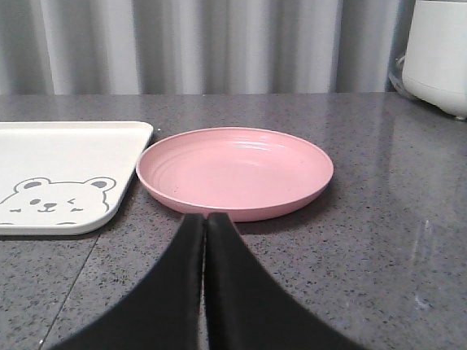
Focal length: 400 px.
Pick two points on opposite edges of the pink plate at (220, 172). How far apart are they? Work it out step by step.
True span: about 18.3 cm
Edge pixels: (137, 167), (328, 180)
Apparent span = sqrt((328 - 137)^2 + (180 - 167)^2) = 191 px
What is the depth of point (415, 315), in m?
0.25
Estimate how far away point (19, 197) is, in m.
0.40
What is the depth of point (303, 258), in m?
0.31
